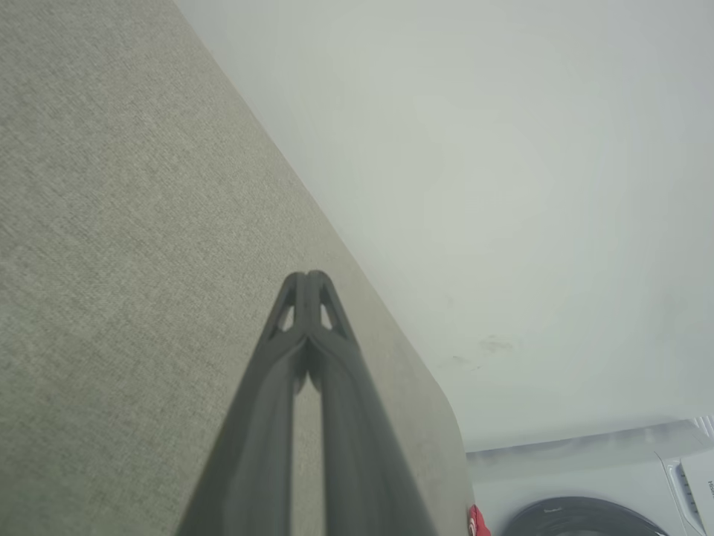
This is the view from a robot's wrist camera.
**Question:** Give the depth of the pale wall at (515, 185) relative to the camera. Give it in centimetres.
**Answer:** 63.0 cm

**Question:** Give the depth of the surface at (518, 19) relative to the camera. Give it in centimetres.
**Answer:** 48.0 cm

**Question:** Give the depth of the surface at (471, 387) relative to the camera. Give it in centimetres.
**Answer:** 99.3 cm

